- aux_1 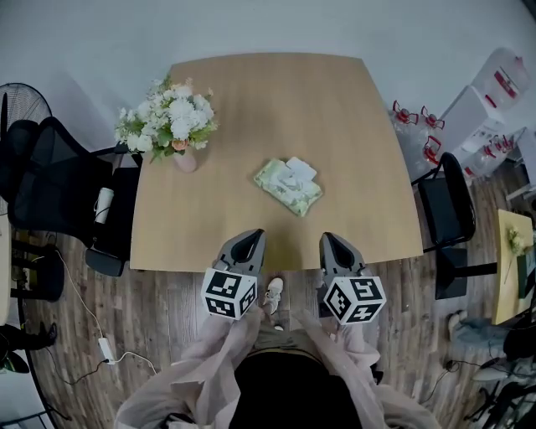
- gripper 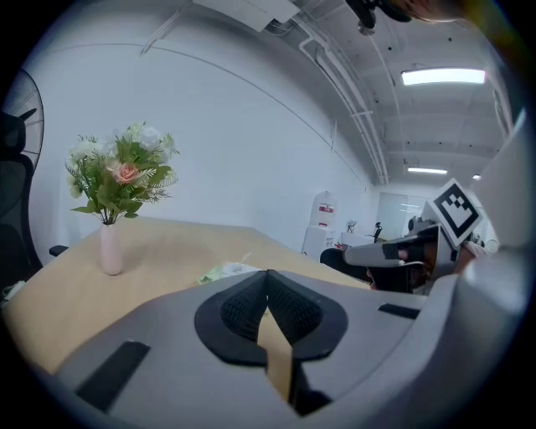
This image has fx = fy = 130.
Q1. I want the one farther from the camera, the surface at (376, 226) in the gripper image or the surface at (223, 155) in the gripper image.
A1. surface at (376, 226) in the gripper image

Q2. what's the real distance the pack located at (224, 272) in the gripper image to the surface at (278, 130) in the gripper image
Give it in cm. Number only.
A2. 135.7

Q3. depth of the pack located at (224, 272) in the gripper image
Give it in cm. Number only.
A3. 25.8

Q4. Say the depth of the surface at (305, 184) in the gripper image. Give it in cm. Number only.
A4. 151.1

